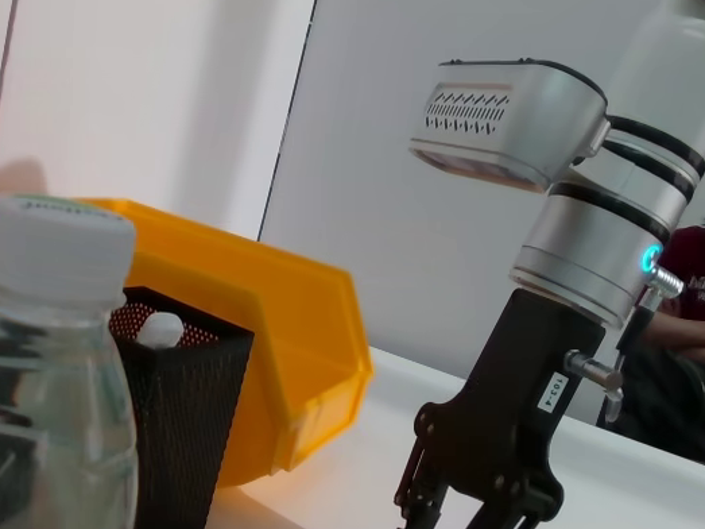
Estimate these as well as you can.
camera range to the surface at (x=314, y=307): 21.5 inches
depth of the surface at (x=37, y=489): 7.2 inches
closer to viewer the surface at (x=275, y=278) vs the surface at (x=601, y=304): The surface at (x=601, y=304)
straight-line distance the surface at (x=647, y=0) to the surface at (x=275, y=278): 18.1 inches
the surface at (x=647, y=0) camera depth: 30.1 inches
